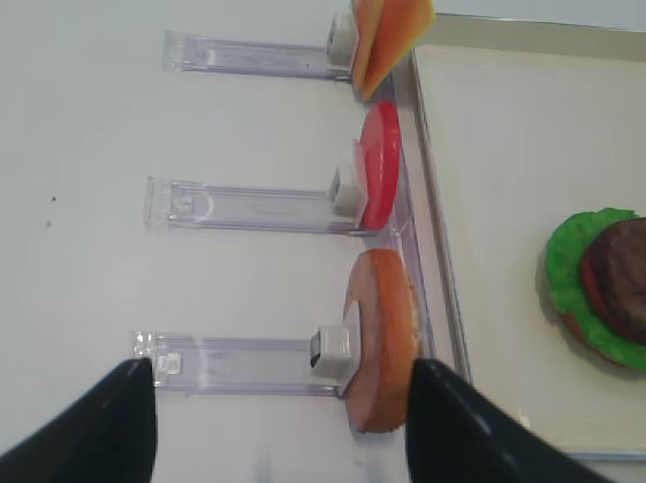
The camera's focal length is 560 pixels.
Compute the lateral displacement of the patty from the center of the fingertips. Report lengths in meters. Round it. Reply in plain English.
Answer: That's 0.21 m to the right.
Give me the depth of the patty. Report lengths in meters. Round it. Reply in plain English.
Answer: It's 0.35 m away.
